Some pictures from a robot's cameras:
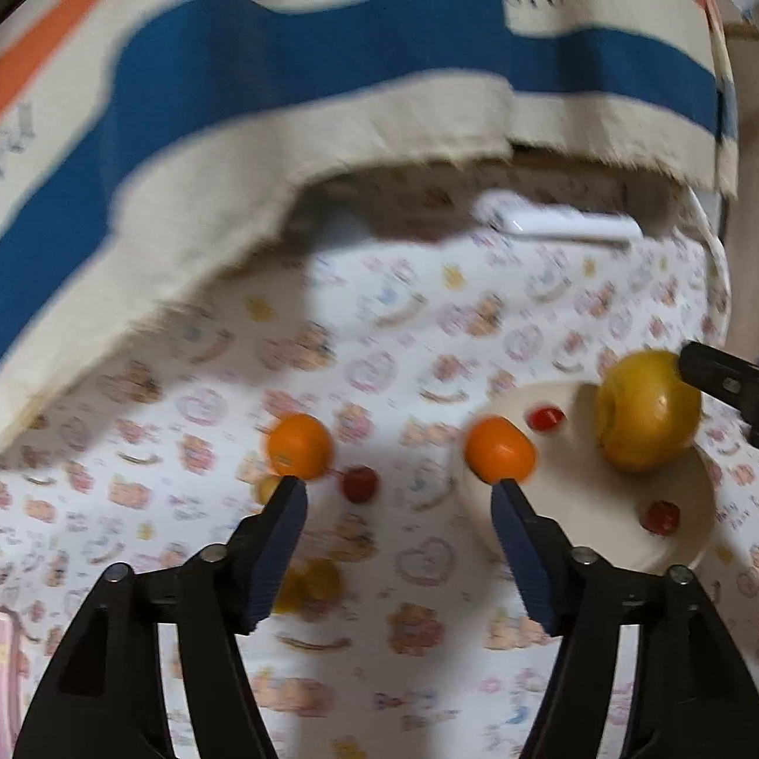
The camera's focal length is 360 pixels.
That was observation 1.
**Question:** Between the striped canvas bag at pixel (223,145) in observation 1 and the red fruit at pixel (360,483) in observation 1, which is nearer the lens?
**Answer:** The striped canvas bag.

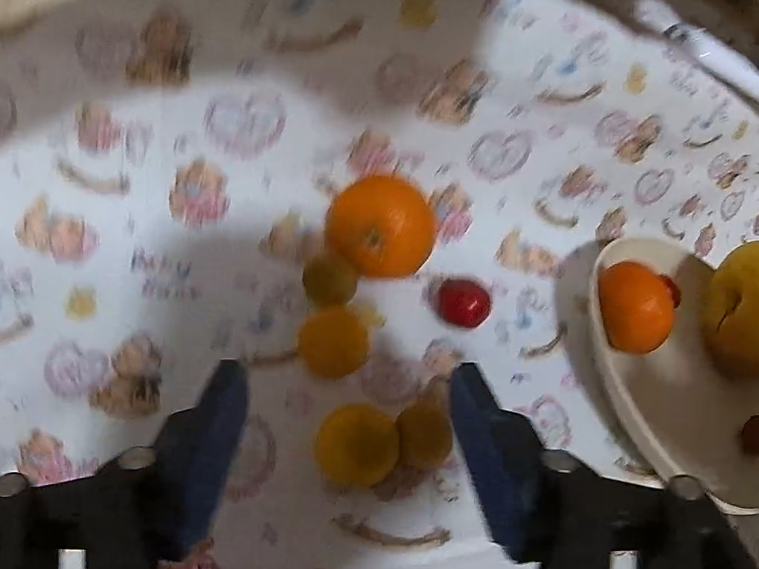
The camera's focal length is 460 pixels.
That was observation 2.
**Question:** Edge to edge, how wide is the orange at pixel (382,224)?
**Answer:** 5.0 cm.

